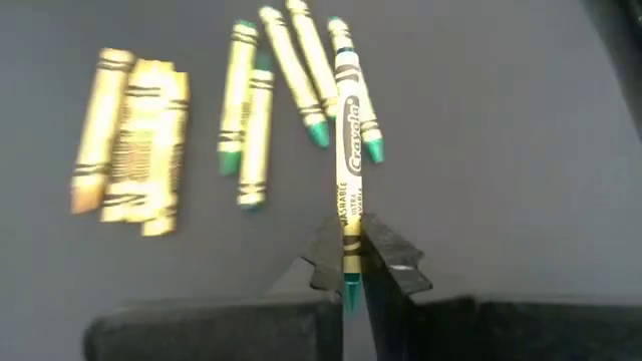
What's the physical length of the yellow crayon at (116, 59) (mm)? 94 millimeters, roughly.
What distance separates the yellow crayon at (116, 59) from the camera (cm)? Somewhere near 18.7 centimeters.
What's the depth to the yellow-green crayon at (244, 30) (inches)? I'd estimate 7.7 inches.
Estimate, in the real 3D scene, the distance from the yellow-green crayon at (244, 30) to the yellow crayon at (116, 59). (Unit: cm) They're about 7.5 centimeters apart.
